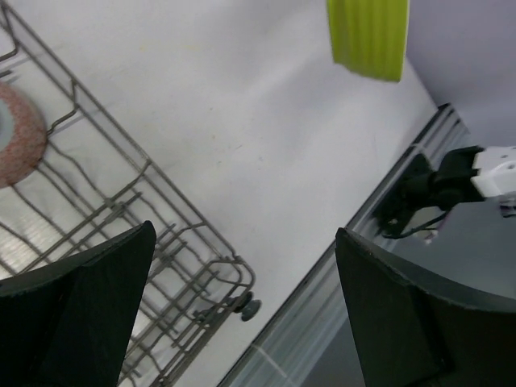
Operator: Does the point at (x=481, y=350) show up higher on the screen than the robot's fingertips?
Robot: No.
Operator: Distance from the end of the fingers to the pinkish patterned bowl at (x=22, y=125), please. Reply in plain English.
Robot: Distance is 11.2in.
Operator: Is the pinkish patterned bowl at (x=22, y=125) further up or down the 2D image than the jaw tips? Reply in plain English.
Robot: The pinkish patterned bowl at (x=22, y=125) is further up in the 2D image.
